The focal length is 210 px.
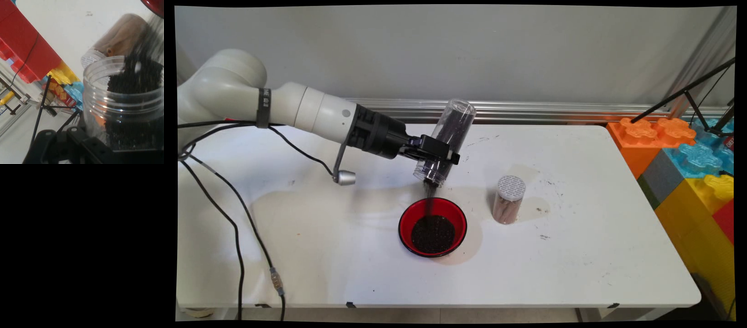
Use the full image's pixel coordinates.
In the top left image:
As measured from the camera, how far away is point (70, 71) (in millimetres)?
1001

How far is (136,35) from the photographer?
13.86 inches

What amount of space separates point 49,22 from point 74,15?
128 millimetres

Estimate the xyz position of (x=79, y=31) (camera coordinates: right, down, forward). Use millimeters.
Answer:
(-6, -127, 516)

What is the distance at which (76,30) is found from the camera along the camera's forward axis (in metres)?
0.523

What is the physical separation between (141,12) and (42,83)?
1.054 metres

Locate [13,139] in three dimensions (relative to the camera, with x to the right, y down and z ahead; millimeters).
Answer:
(-712, 603, 2166)

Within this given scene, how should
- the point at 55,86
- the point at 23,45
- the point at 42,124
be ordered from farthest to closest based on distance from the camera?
1. the point at 42,124
2. the point at 55,86
3. the point at 23,45

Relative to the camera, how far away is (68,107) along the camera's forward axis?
1.139 meters

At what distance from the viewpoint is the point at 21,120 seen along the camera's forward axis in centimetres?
242.9

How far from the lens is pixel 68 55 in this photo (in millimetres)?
661

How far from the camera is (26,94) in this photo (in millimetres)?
1906

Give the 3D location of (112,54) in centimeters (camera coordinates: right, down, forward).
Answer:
(4.8, -4.4, 33.0)

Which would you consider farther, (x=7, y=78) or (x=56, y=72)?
(x=7, y=78)

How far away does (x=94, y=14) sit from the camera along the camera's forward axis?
0.431m

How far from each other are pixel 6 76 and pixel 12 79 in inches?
4.95

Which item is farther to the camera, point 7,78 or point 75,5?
point 7,78

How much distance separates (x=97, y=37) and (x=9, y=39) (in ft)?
1.708

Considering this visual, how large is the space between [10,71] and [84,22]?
1.297 m

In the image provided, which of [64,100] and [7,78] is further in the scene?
[7,78]

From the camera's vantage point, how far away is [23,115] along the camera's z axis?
2.505 metres

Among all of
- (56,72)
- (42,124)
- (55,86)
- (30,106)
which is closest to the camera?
(56,72)

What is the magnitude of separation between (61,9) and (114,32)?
0.200 metres
